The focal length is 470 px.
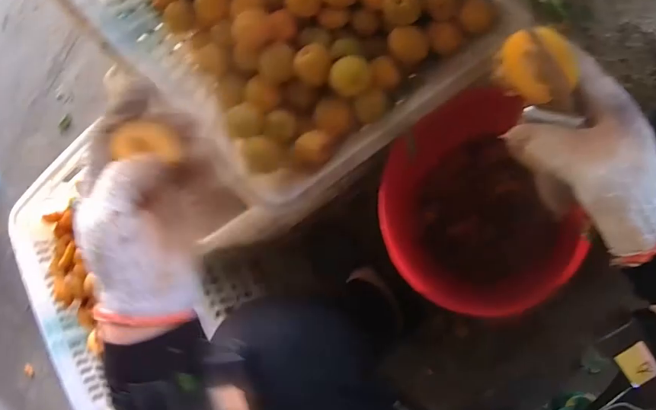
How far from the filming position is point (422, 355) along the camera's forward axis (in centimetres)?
74.8

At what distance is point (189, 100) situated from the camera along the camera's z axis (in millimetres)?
484

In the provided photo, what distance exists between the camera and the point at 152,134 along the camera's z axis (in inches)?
11.29

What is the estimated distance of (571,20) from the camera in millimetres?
688

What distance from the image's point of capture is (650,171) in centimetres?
20.5

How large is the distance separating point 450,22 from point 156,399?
45.5cm

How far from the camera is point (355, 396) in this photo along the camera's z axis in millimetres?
449

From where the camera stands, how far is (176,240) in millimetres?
285

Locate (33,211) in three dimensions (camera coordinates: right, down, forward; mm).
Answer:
(-547, 13, 744)

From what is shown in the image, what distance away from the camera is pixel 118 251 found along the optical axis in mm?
241

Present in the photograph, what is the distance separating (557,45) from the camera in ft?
0.691

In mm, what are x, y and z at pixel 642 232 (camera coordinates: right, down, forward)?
(169, 15, 210)

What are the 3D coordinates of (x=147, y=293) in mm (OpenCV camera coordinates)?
(-103, 51, 250)
